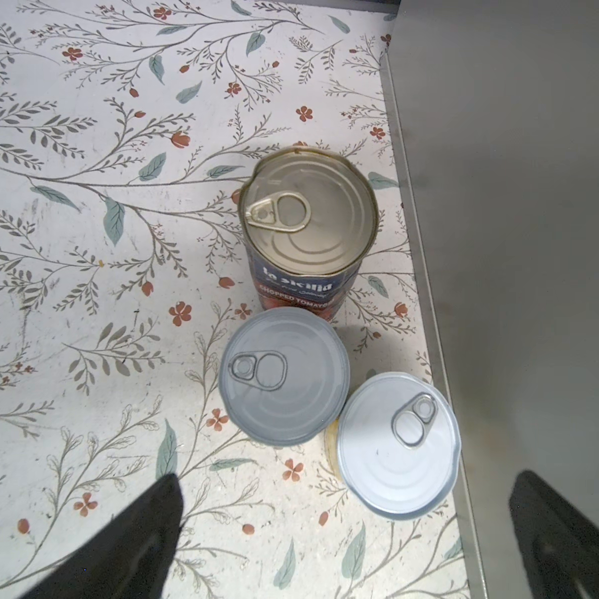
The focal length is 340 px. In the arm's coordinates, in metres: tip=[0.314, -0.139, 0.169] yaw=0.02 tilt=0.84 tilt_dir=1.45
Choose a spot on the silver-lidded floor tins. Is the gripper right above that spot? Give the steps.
Silver-lidded floor tins: at (284, 376)
Going straight down, the gripper lands at: (309, 460)
Offset right in the picture ≈ -0.020 m
Offset up in the picture ≈ 0.045 m
Picture right, in the arm's axes = (cos(yaw), sin(yaw)) = (cos(0.02), sin(0.02)) = (1.000, 0.020)
Picture up, in the arm's axes = (-sin(yaw), cos(yaw)) = (-0.020, 1.000)
Move = offset right × picture right + offset up × picture up = -0.020 × (1.000, 0.020) + 0.045 × (-0.020, 1.000) = (-0.021, 0.045) m
Target = tip + move = (0.314, -0.139) + (-0.021, 0.045) = (0.293, -0.094) m
Length of the move = √((-0.021)² + 0.045²) = 0.050 m
Lined up (within 0.02 m)? 0.050 ≥ 0.02, so no
